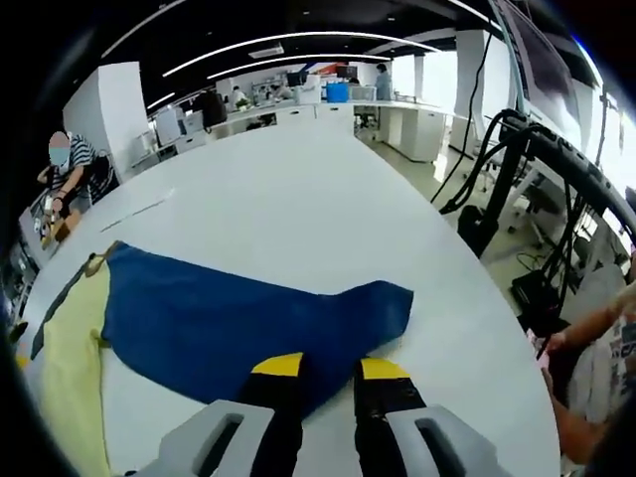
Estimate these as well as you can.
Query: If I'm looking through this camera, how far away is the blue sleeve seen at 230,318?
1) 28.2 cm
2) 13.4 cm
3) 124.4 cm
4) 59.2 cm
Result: 2
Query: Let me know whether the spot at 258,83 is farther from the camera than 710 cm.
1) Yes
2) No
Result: 2
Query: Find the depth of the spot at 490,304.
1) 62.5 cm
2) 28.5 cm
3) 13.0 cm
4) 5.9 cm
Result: 3
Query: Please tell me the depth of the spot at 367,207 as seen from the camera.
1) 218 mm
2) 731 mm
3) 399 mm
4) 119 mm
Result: 1
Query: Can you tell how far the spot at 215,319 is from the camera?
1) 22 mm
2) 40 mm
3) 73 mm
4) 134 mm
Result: 4
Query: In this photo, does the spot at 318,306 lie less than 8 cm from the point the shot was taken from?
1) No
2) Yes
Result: 1
